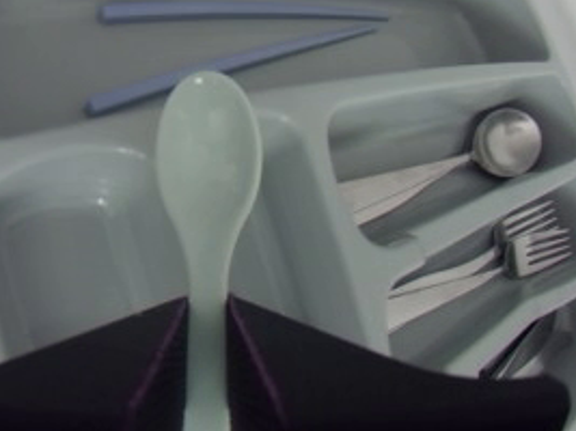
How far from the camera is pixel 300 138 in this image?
0.164m

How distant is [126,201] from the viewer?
154 millimetres

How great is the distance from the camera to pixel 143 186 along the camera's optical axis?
14.7 centimetres

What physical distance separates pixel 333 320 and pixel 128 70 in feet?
0.410

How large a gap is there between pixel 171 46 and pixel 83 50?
0.039m

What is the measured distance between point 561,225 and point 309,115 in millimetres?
227

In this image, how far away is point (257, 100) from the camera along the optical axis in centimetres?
15.9

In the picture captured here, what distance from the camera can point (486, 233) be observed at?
270mm

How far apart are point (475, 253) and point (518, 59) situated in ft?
0.473

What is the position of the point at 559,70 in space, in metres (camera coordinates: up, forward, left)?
(0.093, 0.286, -0.187)

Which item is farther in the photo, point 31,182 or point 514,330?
point 514,330

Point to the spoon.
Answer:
[206, 164]

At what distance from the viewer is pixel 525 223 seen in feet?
0.930

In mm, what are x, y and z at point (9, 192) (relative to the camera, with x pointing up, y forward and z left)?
(6, 125, 80)

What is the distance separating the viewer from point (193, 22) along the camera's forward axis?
206 mm

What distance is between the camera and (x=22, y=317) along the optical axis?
0.140m

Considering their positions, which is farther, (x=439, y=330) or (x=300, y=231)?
(x=439, y=330)

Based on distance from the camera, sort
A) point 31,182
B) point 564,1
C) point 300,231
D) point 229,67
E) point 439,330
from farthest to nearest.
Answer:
point 564,1 → point 439,330 → point 229,67 → point 300,231 → point 31,182
